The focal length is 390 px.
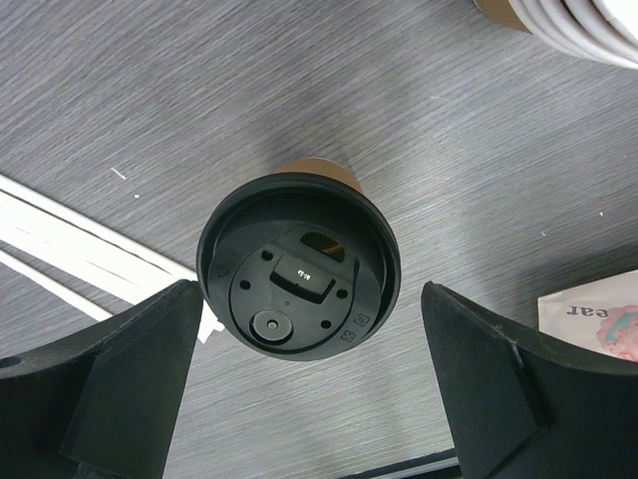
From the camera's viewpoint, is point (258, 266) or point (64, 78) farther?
point (64, 78)

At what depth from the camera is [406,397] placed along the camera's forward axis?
32.1 cm

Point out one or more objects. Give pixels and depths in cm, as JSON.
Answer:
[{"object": "black lid", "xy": [299, 264], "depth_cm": 15.3}]

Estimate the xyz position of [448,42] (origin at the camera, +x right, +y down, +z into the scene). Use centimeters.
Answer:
(6.8, -10.5, 20.5)

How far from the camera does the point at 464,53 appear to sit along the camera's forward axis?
0.678ft

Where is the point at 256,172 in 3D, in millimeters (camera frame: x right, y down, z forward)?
(-39, -43, 245)

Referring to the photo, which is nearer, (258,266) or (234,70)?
(258,266)

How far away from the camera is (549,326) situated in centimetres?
25.8

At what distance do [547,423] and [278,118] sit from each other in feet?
0.66

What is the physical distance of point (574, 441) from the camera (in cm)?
6.4

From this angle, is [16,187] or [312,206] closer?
[312,206]

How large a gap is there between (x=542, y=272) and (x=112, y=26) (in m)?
0.30

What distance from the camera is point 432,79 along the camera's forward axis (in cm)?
21.3

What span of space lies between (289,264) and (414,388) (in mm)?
215

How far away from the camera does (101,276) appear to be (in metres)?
0.28

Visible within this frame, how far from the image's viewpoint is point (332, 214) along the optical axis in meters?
0.14

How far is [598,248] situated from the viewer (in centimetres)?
25.0

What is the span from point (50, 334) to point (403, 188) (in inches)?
12.01
